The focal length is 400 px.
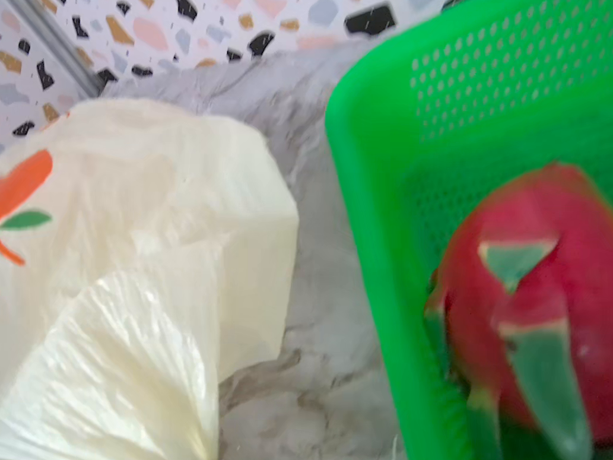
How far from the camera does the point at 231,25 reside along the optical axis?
568 millimetres

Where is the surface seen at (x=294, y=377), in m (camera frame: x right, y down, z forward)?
(-0.011, 0.108, 0.309)

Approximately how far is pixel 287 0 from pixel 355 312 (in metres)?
0.39

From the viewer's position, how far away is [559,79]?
0.35m

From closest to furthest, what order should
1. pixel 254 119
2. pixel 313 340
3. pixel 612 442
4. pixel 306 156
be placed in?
pixel 612 442 → pixel 313 340 → pixel 306 156 → pixel 254 119

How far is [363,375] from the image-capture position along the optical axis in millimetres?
298

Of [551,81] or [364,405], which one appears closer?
[364,405]

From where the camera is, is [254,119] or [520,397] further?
[254,119]

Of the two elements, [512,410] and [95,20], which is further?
[95,20]

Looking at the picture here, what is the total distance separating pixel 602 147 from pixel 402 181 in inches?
5.00

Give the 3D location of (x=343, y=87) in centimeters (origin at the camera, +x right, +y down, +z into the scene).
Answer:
(2.3, -9.9, 32.1)

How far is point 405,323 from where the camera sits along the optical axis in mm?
213

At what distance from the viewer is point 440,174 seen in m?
0.37

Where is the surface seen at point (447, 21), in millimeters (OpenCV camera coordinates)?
(93, -136, 323)

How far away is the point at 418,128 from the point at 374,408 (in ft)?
0.69

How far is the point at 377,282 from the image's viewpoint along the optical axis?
0.23m

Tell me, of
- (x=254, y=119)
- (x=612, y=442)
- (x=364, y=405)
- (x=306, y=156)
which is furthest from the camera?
(x=254, y=119)

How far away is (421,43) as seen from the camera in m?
0.33

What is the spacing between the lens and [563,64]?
348 millimetres

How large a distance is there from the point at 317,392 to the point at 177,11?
20.69 inches

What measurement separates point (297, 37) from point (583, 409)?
49.5 centimetres

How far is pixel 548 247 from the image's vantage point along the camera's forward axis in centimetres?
20.2

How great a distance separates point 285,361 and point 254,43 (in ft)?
1.44
